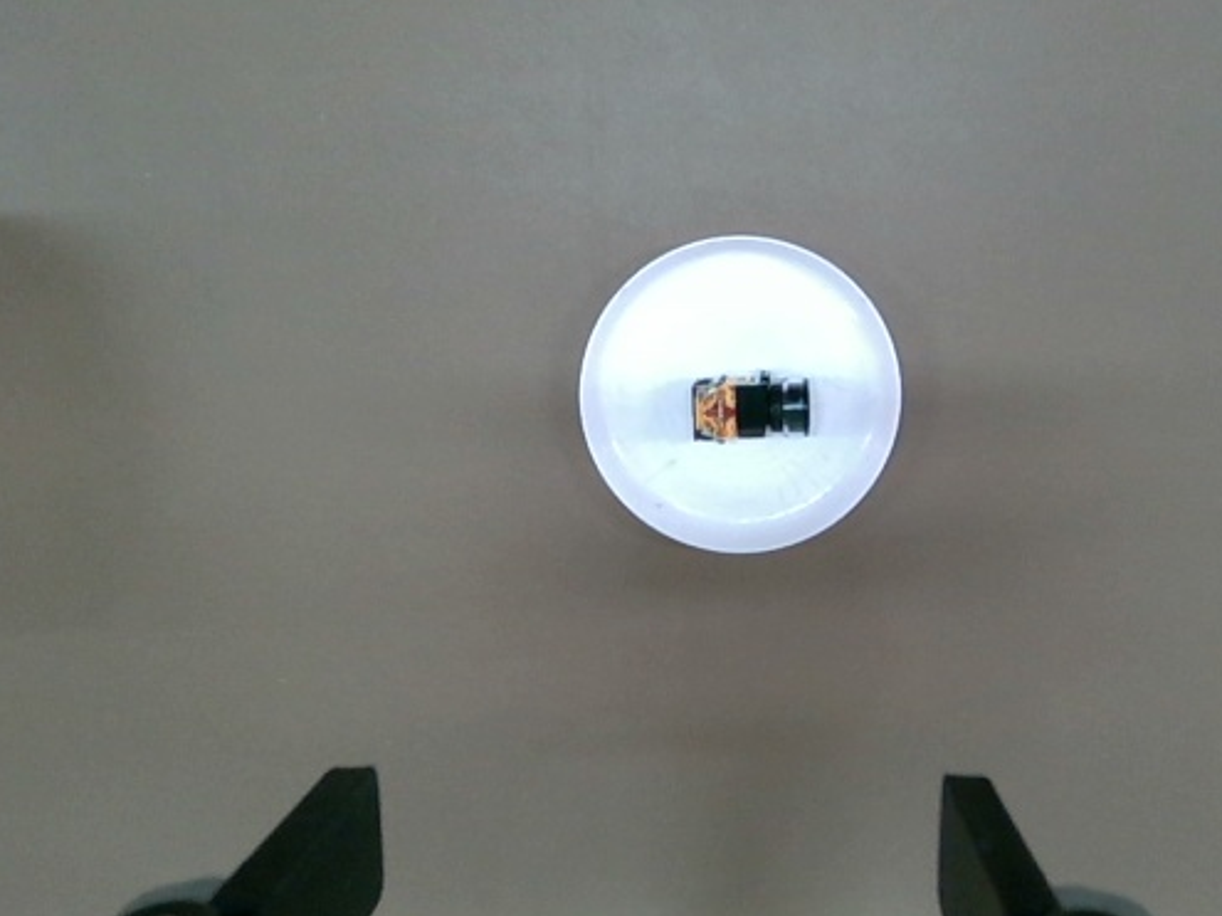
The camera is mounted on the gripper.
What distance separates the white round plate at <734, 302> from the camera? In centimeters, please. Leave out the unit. 55.8
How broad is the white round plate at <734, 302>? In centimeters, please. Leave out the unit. 18.5
